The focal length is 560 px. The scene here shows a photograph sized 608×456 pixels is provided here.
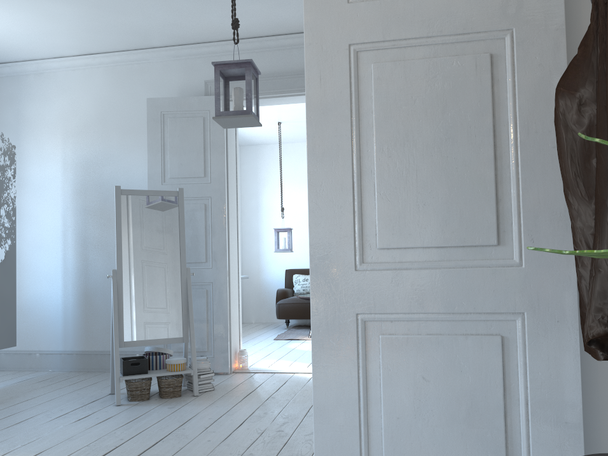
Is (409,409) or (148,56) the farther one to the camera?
(148,56)

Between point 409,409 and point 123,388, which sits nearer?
point 409,409

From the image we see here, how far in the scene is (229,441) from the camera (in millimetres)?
2893

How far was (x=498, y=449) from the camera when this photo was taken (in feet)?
4.54

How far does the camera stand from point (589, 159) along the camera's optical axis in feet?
3.60

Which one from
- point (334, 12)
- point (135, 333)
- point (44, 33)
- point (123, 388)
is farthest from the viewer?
point (44, 33)

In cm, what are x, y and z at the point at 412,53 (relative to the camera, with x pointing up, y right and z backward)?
(46, 29, -149)

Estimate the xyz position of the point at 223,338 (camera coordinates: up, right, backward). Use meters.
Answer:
(-0.92, -0.67, -4.68)

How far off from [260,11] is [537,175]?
11.1ft

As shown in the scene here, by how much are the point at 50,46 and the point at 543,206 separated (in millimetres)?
4674

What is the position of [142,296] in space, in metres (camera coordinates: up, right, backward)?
(-0.49, -1.14, -3.99)

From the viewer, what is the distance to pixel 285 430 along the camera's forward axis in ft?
10.0

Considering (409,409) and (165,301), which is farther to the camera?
(165,301)

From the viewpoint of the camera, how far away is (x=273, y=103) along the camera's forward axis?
4.96 metres

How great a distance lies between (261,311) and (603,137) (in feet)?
26.2

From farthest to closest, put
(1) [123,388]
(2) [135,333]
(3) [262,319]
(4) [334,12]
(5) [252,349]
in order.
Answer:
(3) [262,319] → (5) [252,349] → (1) [123,388] → (2) [135,333] → (4) [334,12]

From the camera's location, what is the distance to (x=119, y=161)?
16.6ft

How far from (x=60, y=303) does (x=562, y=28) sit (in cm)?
480

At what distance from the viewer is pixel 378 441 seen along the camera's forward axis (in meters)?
1.45

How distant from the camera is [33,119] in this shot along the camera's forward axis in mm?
5255

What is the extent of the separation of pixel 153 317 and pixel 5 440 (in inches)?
48.4

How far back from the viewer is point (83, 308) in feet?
16.6

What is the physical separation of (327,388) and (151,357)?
2810 mm
